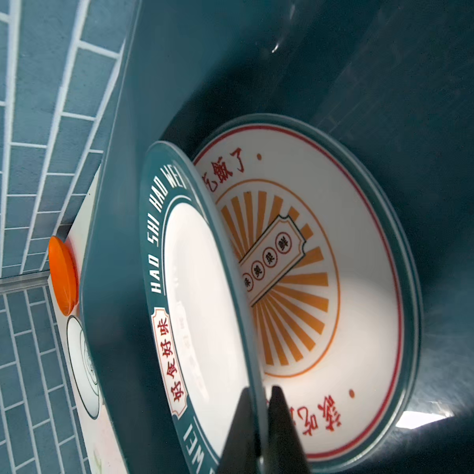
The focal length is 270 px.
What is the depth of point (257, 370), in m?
0.07
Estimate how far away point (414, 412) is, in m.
0.12
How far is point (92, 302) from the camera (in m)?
0.24
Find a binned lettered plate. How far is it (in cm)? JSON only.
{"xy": [311, 226], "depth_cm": 12.9}
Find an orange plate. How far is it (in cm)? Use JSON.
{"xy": [61, 259], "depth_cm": 54.2}
